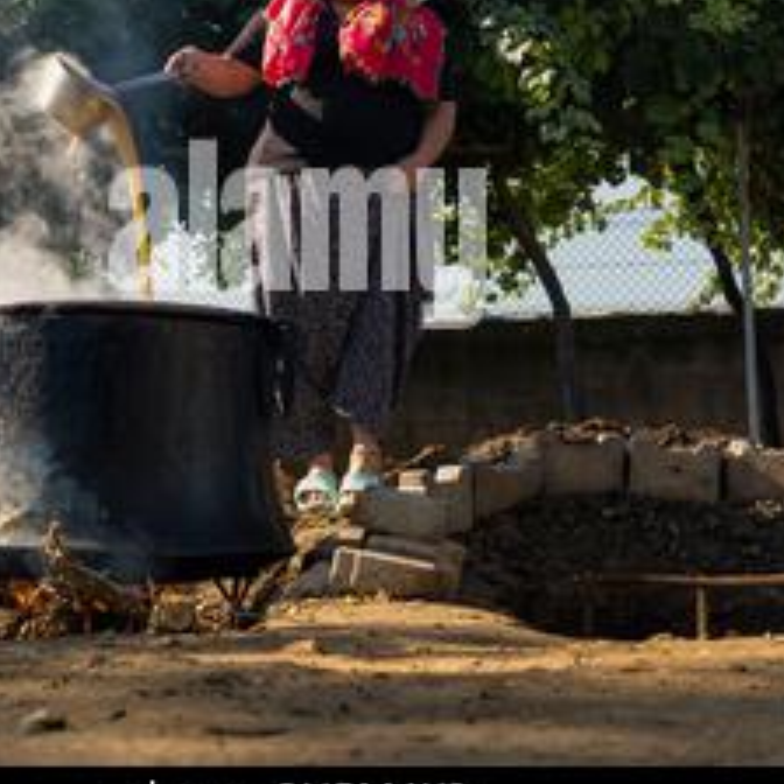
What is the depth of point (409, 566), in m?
4.426
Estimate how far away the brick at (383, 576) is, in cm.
424.4
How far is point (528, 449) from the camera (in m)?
5.480
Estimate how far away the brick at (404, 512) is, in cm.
451.6
